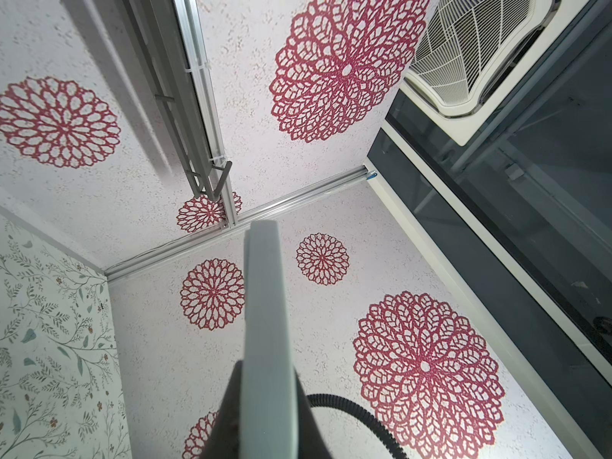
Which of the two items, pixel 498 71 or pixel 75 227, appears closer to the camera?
pixel 75 227

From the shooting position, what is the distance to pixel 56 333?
16.33 inches

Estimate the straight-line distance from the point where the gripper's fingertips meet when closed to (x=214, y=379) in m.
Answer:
0.707

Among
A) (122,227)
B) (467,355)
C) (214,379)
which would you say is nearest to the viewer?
(122,227)

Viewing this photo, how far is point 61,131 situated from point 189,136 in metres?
0.245

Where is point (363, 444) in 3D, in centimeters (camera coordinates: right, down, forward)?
(13.5, 49.1, 66.5)

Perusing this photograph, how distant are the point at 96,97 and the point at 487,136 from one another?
2151mm

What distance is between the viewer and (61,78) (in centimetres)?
32.8

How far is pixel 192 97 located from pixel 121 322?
0.650 metres

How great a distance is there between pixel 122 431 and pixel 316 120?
0.827m

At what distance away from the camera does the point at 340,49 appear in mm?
550

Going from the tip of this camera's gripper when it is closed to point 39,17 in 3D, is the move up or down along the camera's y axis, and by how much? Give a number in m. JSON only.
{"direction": "up", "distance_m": 0.306}

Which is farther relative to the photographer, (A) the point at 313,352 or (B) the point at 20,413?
(A) the point at 313,352

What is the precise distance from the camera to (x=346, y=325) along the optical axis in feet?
2.567

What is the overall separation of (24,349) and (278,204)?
2.325ft

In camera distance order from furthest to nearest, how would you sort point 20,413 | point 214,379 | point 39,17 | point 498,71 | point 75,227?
point 498,71
point 214,379
point 75,227
point 20,413
point 39,17

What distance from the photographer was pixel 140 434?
1.937ft

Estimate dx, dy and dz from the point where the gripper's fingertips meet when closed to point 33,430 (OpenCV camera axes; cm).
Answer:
(-37.8, 22.6, 22.1)

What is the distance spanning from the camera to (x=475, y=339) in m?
0.820

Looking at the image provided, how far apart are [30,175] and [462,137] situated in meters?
2.264

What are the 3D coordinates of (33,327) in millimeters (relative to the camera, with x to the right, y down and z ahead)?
(-464, 157, 368)

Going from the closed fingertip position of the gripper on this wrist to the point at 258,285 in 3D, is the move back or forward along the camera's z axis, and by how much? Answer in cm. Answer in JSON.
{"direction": "back", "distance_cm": 1.7}

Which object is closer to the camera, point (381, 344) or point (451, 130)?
point (381, 344)

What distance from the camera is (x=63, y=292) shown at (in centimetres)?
47.1

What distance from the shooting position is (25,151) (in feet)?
1.209

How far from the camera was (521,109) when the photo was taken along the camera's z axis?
1.785 meters

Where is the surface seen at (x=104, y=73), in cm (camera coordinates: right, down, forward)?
(-31.6, -23.1, 35.7)
